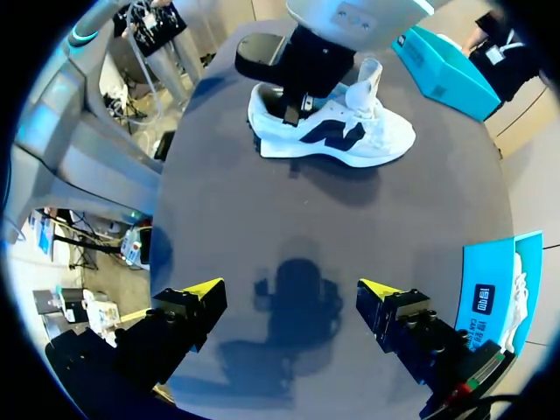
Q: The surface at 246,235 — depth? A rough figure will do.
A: about 29 centimeters
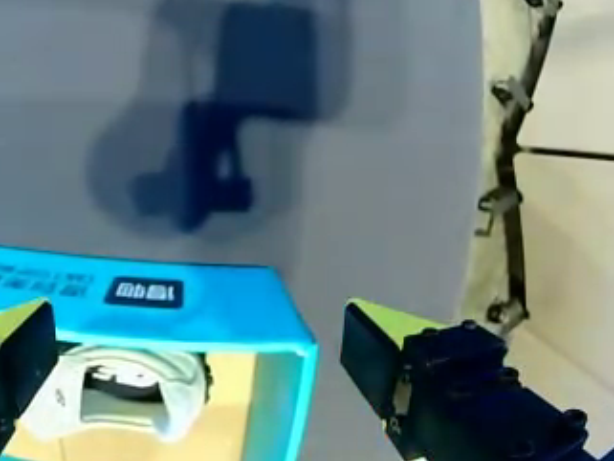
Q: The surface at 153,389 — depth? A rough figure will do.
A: about 32 centimeters
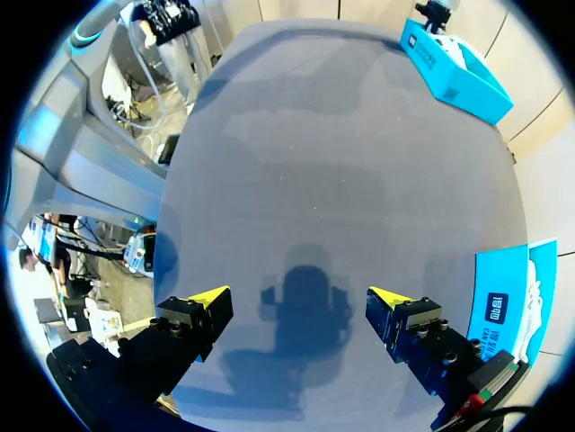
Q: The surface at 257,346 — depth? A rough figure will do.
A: about 25 centimeters
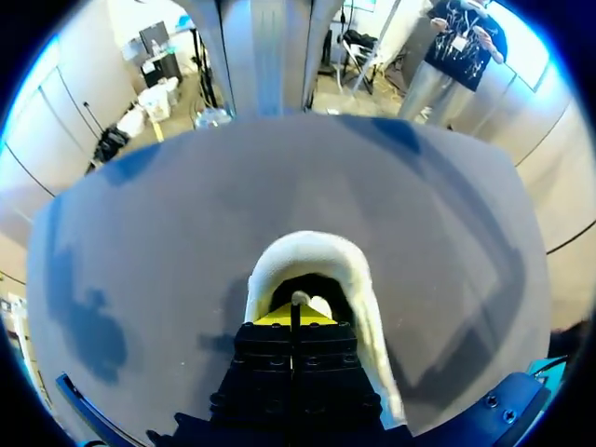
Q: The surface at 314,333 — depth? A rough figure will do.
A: about 8 centimeters
